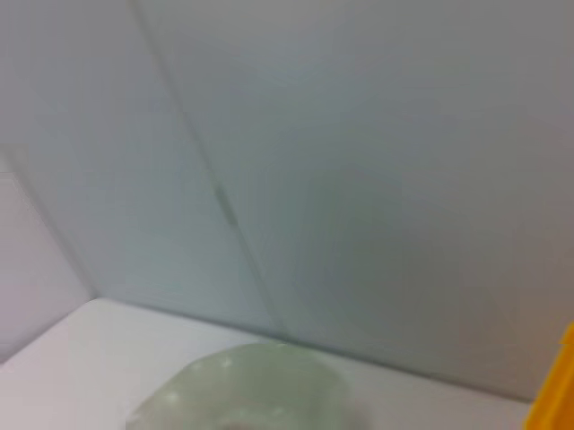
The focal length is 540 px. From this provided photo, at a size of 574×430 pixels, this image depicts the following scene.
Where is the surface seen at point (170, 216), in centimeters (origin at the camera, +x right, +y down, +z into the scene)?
(-14.4, 0.0, 63.8)

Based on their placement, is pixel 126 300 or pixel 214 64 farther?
pixel 126 300

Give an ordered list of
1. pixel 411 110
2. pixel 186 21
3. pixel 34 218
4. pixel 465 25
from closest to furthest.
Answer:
pixel 465 25 < pixel 411 110 < pixel 186 21 < pixel 34 218

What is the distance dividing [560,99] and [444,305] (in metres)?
0.204

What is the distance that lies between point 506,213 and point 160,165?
1.199ft

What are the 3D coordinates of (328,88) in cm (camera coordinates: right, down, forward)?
(2.7, -9.7, 41.0)

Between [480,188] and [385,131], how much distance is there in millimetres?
79

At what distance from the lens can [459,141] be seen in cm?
37.2

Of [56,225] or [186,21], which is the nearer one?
[186,21]

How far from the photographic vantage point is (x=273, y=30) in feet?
1.343

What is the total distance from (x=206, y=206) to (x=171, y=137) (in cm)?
8.2

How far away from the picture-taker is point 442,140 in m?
0.380

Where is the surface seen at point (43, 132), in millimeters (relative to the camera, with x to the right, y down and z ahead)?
(-319, -108, 700)

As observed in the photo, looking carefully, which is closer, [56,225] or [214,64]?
[214,64]

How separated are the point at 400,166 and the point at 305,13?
0.130 metres

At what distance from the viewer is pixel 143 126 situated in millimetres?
572

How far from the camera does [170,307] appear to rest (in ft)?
2.531

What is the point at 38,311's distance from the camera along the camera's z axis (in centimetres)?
84.8

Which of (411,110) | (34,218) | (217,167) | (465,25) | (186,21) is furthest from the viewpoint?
(34,218)

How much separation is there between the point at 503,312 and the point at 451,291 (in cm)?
4.2

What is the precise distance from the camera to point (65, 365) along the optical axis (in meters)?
0.746

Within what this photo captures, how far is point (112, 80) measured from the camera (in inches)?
21.98

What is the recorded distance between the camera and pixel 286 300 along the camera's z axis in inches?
23.43
